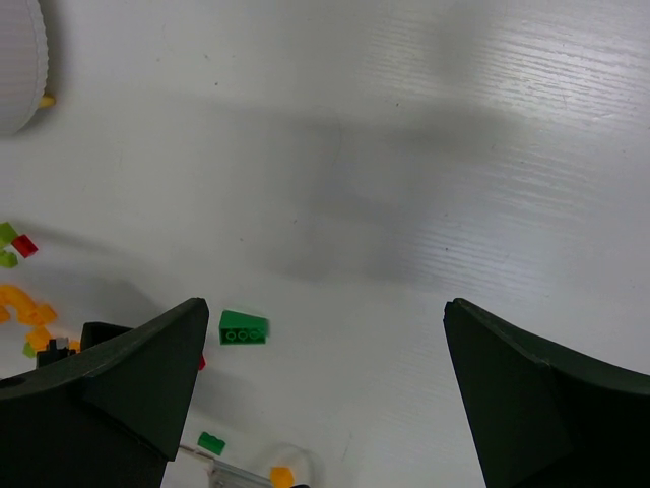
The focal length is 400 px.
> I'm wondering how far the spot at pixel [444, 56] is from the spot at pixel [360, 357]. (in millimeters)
Looks like 192 millimeters.
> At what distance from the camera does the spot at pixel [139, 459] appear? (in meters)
0.096 meters or so.
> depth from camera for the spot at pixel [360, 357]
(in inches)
Its depth is about 10.9 inches.
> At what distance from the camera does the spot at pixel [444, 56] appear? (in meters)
0.188 meters from the camera.
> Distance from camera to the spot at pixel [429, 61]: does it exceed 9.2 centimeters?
Yep.
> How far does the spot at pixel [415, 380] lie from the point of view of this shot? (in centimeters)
Somewhere near 27.3 centimeters.
